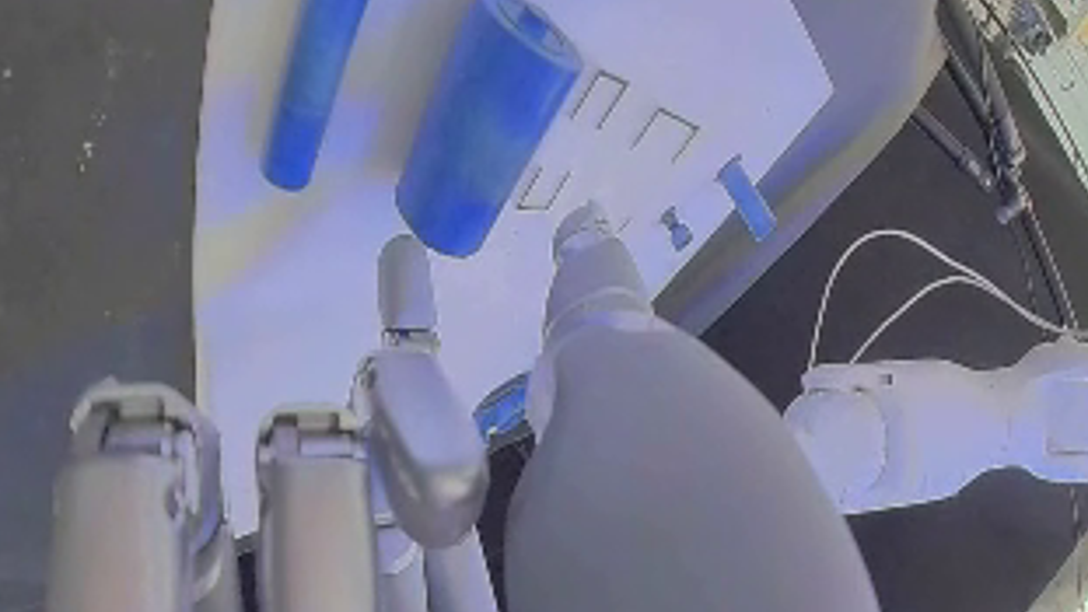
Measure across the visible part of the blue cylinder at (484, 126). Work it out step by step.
Physical size ≈ 2.9 cm
Endpoints: (432, 100), (532, 150)
Size in the image = sqrt((532 - 432)^2 + (150 - 100)^2) = 112 px
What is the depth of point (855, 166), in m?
0.527
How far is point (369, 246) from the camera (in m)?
0.167
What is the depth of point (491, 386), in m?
0.360
